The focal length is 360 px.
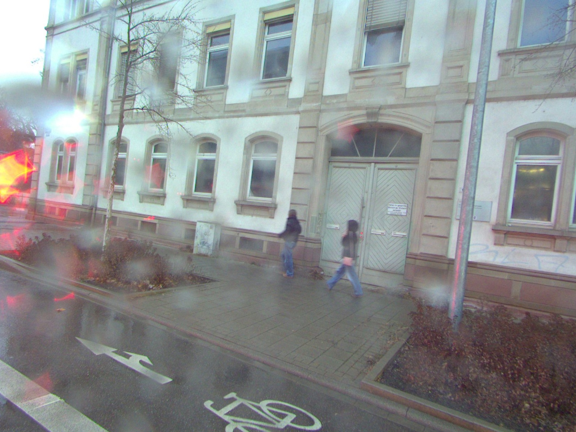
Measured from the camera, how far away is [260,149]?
11247 millimetres

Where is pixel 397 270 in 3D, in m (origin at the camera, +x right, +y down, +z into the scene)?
(2.78, 1.36, 9.18)

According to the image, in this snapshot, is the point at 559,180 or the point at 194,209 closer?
the point at 559,180

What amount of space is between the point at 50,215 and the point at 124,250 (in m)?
11.8

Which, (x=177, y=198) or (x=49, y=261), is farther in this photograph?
(x=177, y=198)

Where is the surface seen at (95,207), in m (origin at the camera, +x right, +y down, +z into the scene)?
(-8.23, -0.34, 14.88)

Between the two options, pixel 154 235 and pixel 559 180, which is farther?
pixel 154 235

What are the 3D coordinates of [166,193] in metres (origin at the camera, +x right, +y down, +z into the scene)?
(-4.46, -0.80, 12.86)

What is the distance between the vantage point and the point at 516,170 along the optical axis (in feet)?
26.0

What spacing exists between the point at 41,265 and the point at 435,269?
866cm

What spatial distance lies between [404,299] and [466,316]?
9.28ft

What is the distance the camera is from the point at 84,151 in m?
15.4

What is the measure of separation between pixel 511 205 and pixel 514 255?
41.4 inches

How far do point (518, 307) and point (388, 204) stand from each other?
11.7 feet

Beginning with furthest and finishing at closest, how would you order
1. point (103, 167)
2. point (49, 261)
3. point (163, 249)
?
1. point (103, 167)
2. point (163, 249)
3. point (49, 261)

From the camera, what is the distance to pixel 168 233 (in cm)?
1265

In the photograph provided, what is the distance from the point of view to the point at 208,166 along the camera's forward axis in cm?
1181

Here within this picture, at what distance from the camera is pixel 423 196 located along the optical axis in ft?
28.2

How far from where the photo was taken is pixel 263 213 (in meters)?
10.8

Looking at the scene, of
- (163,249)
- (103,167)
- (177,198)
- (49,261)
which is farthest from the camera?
(103,167)

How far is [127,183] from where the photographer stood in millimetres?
14066

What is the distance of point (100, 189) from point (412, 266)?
12853 millimetres

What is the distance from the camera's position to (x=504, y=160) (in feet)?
25.8
